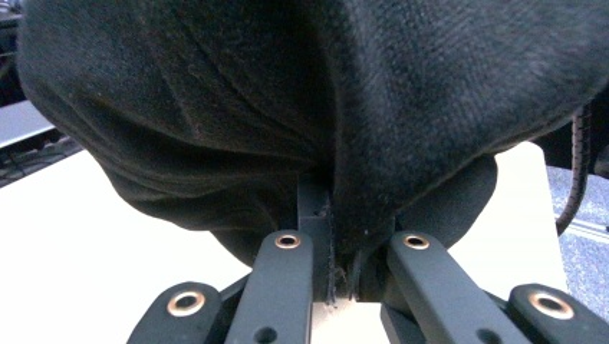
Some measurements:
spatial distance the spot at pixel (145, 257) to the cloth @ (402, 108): 305 mm
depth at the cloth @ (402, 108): 67 mm
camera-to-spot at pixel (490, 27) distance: 79 mm
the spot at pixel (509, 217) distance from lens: 338 mm
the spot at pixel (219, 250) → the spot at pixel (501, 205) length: 316 mm
